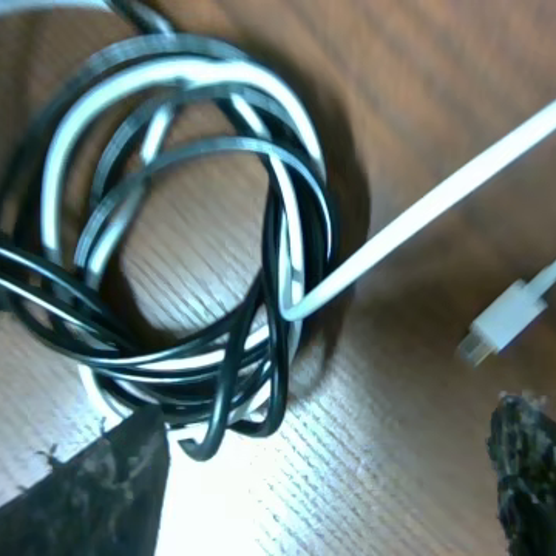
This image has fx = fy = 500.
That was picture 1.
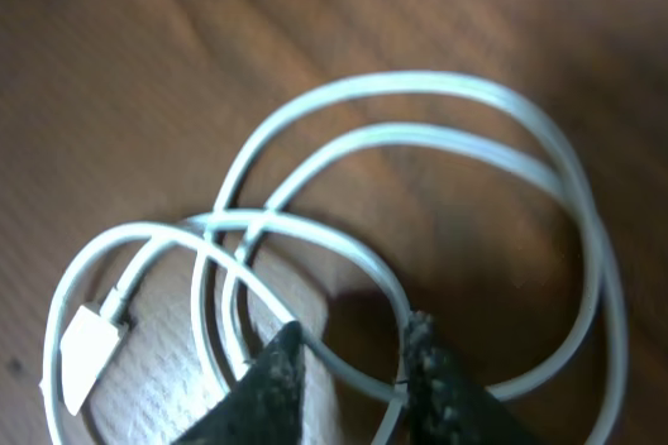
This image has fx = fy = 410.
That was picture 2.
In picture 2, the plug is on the left.
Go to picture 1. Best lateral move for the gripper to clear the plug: left.
